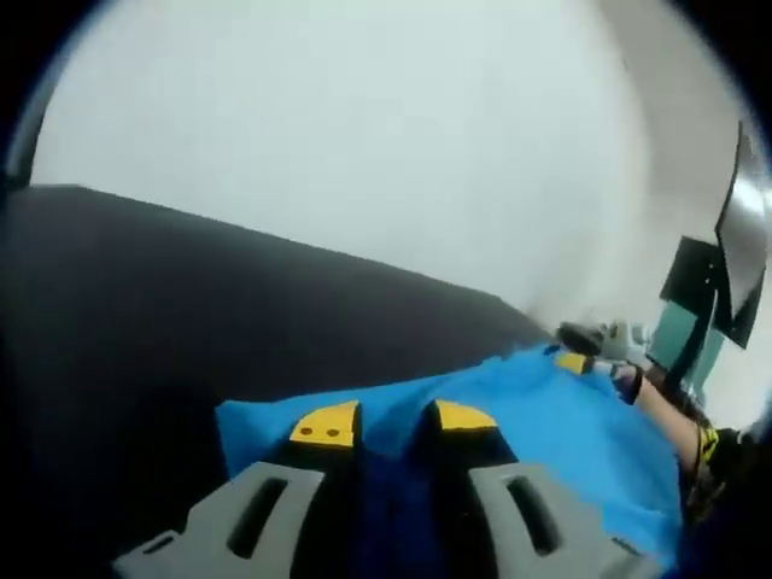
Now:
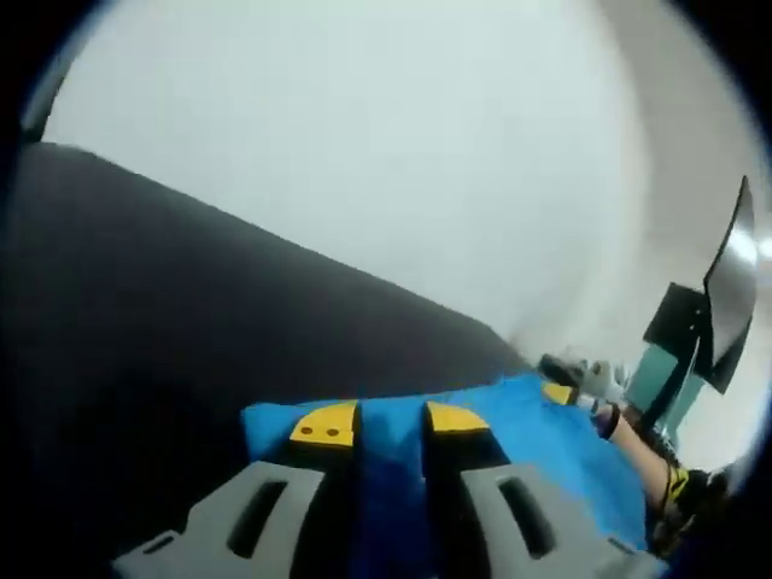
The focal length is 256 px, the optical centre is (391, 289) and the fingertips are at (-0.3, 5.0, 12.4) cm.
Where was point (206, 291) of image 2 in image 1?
[203, 297]
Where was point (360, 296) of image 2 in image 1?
[362, 283]
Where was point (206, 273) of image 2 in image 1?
[204, 280]
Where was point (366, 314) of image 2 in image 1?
[366, 300]
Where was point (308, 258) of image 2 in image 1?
[308, 254]
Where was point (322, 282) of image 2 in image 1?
[322, 275]
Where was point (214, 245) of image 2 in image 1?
[212, 254]
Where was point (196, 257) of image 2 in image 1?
[194, 268]
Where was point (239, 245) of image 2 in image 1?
[239, 250]
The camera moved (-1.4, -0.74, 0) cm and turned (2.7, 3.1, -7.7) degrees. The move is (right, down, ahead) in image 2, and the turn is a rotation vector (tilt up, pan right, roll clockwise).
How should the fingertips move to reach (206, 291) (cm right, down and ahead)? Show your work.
Match in image 1: (203, 297)
Lens distortion: too large to triangulate
Depth ≈ 14.7 cm
Right of the camera ≈ -13.1 cm
Down from the camera ≈ 0.1 cm
Offset = (right, down, depth) − fingertips = (-13.1, 0.1, 14.7) − (-0.3, 5.0, 12.4) = (-12.8, -4.9, 2.3) cm
Between the fingers? no
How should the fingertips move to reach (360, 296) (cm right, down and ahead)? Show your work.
Match in image 1: (362, 283)
Lens distortion: too large to triangulate
Depth ≈ 33.1 cm
Right of the camera = (x − centre x) × depth ÷ focal length = (360 − 391) × 33.1 ÷ 256 = -4.0 cm
Down from the camera = (y − centre y) × depth ÷ focal length = (296 − 289) × 33.1 ÷ 256 = 0.9 cm
Offset = (right, down, depth) − fingertips = (-4.0, 0.9, 33.1) − (-0.3, 5.0, 12.4) = (-3.7, -4.1, 20.7) cm
Between the fingers? no
